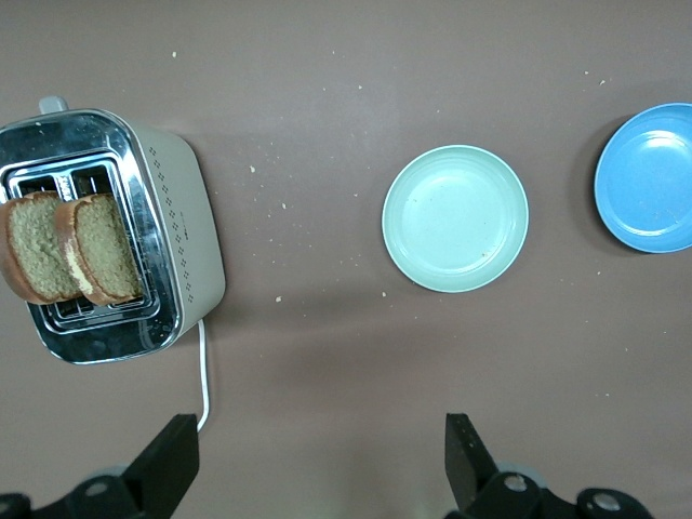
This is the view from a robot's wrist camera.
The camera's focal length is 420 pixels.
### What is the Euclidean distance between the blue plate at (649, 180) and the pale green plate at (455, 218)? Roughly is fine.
roughly 27 centimetres

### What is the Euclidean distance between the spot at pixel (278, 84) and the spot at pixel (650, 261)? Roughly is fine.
roughly 57 centimetres

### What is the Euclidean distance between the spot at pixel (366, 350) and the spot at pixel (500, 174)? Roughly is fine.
roughly 31 centimetres

